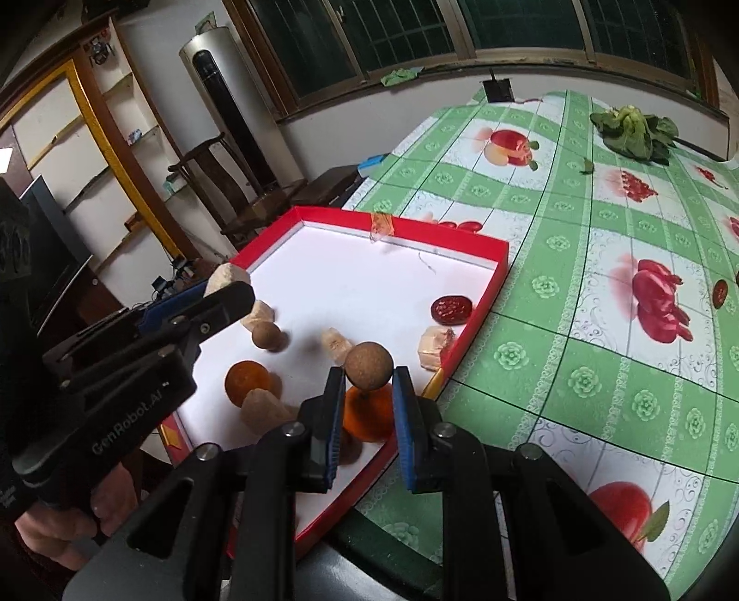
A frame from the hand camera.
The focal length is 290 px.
what depth is point (418, 407) at
Give it in centimeters.
=> Roughly 8.8 centimetres.
How much distance lies between point (418, 407) and point (127, 353), point to point? Give it in centimeters.
=> It comes to 10.8 centimetres.
Where along the depth axis is point (184, 269), counting from the camera? Give it in centimeters.
=> Point (184, 269) sits about 149.2 centimetres away.
What's the camera's distance to point (409, 177)? Give it in centimeters.
=> The camera is 33.0 centimetres from point (409, 177).
Point (358, 291) and point (451, 212): which is further from the camera?
=> Probably point (451, 212).
distance from camera to point (127, 353)? Give it in centimeters.
=> Roughly 7.8 centimetres from the viewpoint.
Any idea how far point (409, 177) is from point (184, 269)? Give it in centimeters.
=> Looks like 165.3 centimetres.
